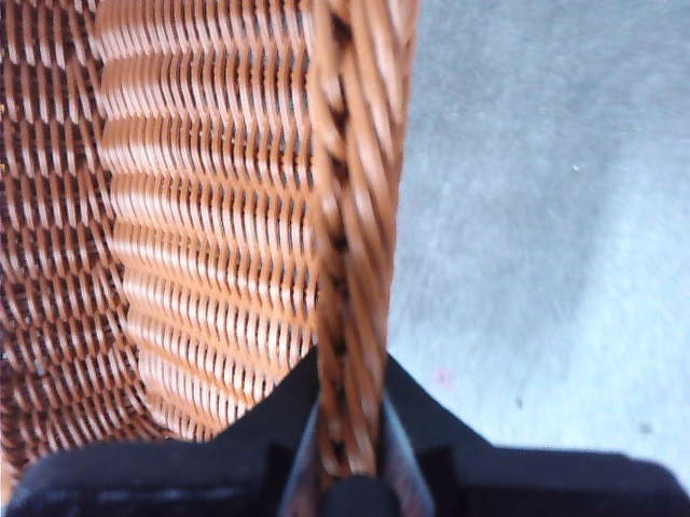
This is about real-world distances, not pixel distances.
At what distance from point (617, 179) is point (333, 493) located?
188mm

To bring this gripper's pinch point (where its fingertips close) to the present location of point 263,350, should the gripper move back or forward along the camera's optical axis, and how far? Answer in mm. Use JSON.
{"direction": "forward", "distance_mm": 50}

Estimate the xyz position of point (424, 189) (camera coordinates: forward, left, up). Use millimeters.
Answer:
(234, -34, 33)

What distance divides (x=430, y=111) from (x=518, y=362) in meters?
0.13

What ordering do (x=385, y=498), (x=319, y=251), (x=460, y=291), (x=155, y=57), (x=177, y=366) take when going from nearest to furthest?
1. (x=385, y=498)
2. (x=319, y=251)
3. (x=155, y=57)
4. (x=177, y=366)
5. (x=460, y=291)

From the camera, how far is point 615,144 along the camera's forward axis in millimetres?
205

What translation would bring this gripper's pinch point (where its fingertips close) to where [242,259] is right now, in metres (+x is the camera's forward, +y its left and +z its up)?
(0.050, 0.042, 0.025)

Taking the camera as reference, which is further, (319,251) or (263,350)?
(263,350)

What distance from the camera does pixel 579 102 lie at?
8.11 inches

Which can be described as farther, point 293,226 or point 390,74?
point 293,226

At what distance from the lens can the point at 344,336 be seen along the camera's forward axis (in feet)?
0.32

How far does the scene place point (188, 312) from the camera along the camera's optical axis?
0.678ft

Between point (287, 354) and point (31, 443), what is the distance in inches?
5.35

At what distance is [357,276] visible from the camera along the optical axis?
0.303 ft

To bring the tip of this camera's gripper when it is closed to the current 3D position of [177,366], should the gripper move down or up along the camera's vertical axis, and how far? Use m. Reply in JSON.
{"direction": "down", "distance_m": 0.023}

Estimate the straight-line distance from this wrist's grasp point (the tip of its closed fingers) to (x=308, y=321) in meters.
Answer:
0.04

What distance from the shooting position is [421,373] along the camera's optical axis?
0.26 m

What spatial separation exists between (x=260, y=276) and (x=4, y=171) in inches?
4.97

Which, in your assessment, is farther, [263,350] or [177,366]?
[177,366]

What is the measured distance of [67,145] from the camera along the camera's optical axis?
0.724ft

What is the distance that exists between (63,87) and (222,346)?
0.447 feet

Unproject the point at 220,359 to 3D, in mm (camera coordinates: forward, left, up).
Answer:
(198, 54, -42)

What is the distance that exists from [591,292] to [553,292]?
16 millimetres

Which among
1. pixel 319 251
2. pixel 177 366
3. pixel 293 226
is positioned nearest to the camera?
pixel 319 251

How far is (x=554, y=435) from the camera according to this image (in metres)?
0.24

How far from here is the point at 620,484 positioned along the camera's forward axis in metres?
0.05

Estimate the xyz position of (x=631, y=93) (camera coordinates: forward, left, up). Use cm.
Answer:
(19.9, -11.3, 6.7)
